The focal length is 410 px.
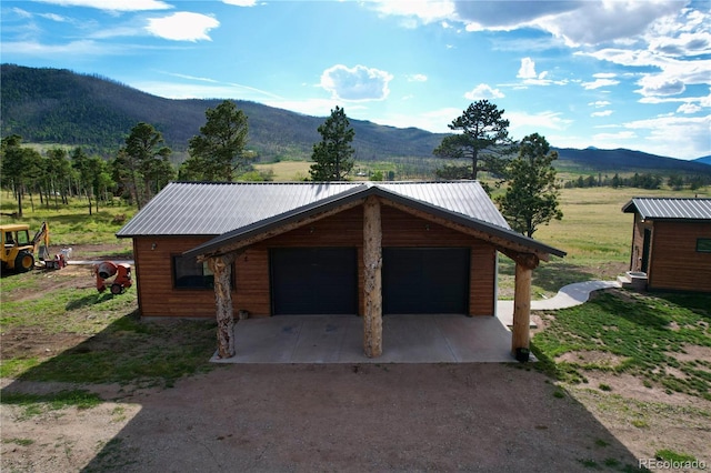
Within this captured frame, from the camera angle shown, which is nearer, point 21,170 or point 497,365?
point 497,365

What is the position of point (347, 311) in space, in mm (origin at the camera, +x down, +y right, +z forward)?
(2561, -285, 14047)

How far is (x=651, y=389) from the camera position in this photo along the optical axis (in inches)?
361

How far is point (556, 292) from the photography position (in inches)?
661

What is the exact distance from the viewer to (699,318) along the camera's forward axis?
45.4 feet

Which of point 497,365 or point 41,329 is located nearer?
point 497,365

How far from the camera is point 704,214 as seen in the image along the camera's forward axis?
16.2 metres

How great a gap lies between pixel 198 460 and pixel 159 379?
359cm

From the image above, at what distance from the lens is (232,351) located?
35.7 ft

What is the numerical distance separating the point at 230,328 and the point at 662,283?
55.8ft

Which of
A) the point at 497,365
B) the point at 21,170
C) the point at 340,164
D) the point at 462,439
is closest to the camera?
the point at 462,439

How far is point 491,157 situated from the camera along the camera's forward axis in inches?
1181

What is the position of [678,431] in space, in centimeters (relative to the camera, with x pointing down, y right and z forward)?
(356, 590, 751)

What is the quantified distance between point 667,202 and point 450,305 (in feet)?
37.8

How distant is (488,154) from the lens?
30922 millimetres

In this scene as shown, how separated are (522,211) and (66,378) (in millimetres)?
22133

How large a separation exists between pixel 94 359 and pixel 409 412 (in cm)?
840

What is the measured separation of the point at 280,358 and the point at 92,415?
421 cm

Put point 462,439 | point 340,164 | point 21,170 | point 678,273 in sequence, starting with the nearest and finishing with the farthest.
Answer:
1. point 462,439
2. point 678,273
3. point 340,164
4. point 21,170

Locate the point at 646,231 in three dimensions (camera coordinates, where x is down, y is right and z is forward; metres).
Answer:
(-0.22, 12.78, 18.09)

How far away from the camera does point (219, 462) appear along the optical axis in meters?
6.65

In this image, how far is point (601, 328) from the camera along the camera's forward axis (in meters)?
12.8

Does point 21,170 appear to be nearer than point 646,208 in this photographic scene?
No
